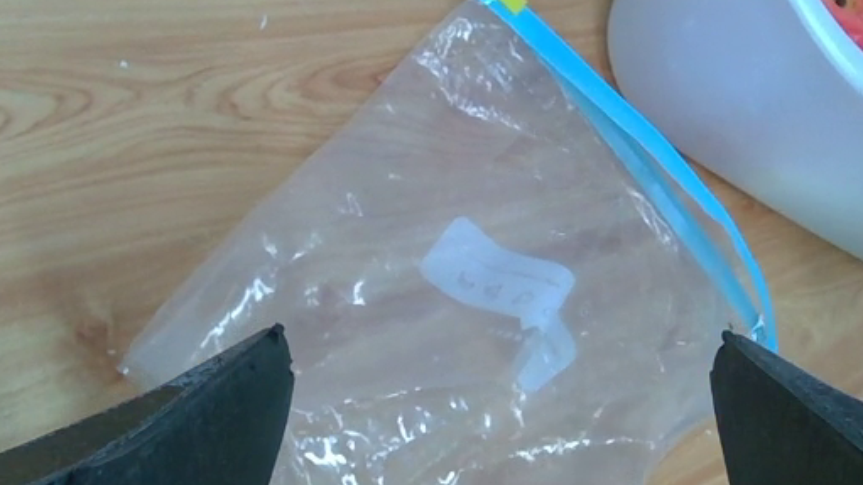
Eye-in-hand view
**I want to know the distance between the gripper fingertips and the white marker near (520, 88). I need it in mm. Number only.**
Not in this picture.

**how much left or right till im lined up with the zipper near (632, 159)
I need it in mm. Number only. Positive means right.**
72

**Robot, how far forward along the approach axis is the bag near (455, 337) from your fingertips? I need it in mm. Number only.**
109

